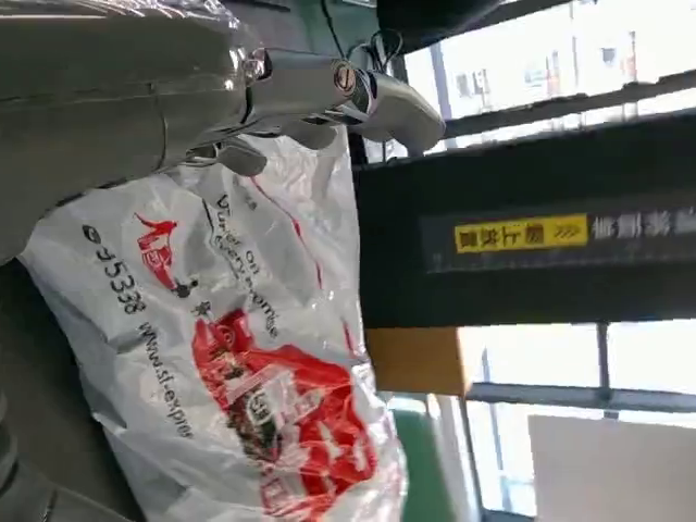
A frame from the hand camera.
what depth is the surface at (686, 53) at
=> The depth is 1940 mm.
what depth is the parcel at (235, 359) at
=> The depth is 178 mm.
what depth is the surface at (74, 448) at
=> The depth is 176 mm.
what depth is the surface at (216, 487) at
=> The depth is 186 mm.
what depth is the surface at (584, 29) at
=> The depth is 2059 mm.
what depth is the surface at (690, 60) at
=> The depth is 1941 mm.
